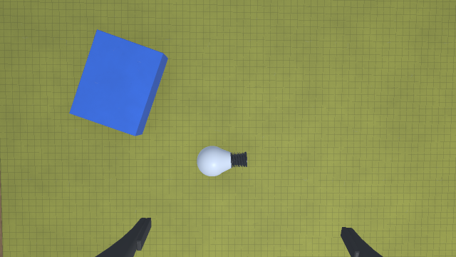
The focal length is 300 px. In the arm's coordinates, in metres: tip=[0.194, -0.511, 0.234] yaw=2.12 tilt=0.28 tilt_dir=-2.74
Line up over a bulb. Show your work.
Bulb: at (219, 160)
Where the gripper would land: (229, 153)
Error right in the picture ≈ -0.017 m
Error up in the picture ≈ -0.010 m
Picture right, in the arm's axes = (cos(yaw), sin(yaw)) = (cos(2.12), sin(2.12)) = (-0.522, 0.853)
Picture up, in the arm's axes = (-sin(yaw), cos(yaw)) = (-0.853, -0.522)
Move = error right × picture right + error up × picture up = -0.017 × (-0.522, 0.853) + (-0.010) × (-0.853, -0.522) = (0.017, -0.009) m
Goal = tip + move = (0.194, -0.511) + (0.017, -0.009) = (0.211, -0.520) m
Length of the move = √(0.017² + (-0.009)²) = 0.019 m
Lined up to begin with (within 0.02 m)? 0.019 < 0.02, so yes
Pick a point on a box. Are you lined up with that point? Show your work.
Box: at (118, 83)
Where the gripper would land: (229, 153)
Error right in the picture ≈ -0.174 m
Error up in the picture ≈ 0.103 m
Picture right, in the arm's axes = (cos(yaw), sin(yaw)) = (cos(2.12), sin(2.12)) = (-0.522, 0.853)
Picture up, in the arm's axes = (-sin(yaw), cos(yaw)) = (-0.853, -0.522)
Move = error right × picture right + error up × picture up = -0.174 × (-0.522, 0.853) + 0.103 × (-0.853, -0.522) = (0.003, -0.202) m
Goal = tip + move = (0.194, -0.511) + (0.003, -0.202) = (0.197, -0.713) m
Length of the move = √(0.003² + (-0.202)²) = 0.202 m
Lined up (within 0.02 m)? 0.202 ≥ 0.02, so no
